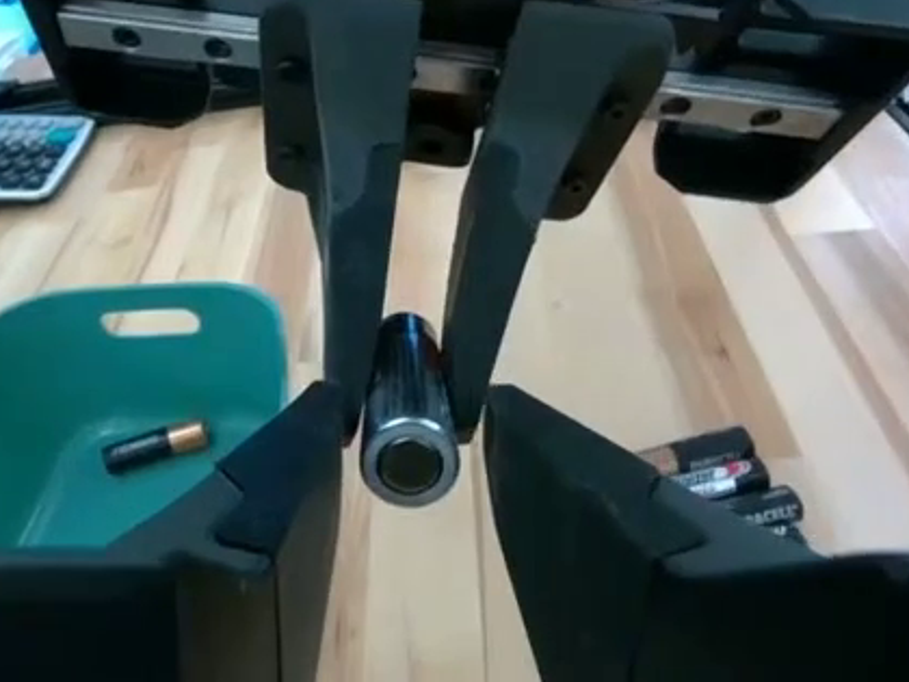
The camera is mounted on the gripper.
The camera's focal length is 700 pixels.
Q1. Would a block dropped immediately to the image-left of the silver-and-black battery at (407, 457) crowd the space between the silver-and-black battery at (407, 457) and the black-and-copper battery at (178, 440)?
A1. yes

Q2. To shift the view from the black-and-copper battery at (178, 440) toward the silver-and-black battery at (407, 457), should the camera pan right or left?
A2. right

